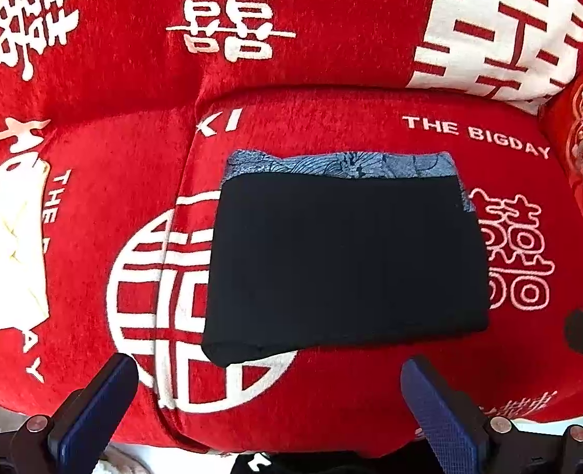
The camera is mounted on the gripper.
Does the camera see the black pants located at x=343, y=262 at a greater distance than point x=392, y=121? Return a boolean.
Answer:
False
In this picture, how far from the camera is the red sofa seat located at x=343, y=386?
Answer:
About 12.9 inches
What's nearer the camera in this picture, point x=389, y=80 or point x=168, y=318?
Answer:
Point x=168, y=318
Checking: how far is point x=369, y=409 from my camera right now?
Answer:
About 12.8 inches
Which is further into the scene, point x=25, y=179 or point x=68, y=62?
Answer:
Point x=25, y=179
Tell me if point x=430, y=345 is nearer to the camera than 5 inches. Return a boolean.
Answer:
False
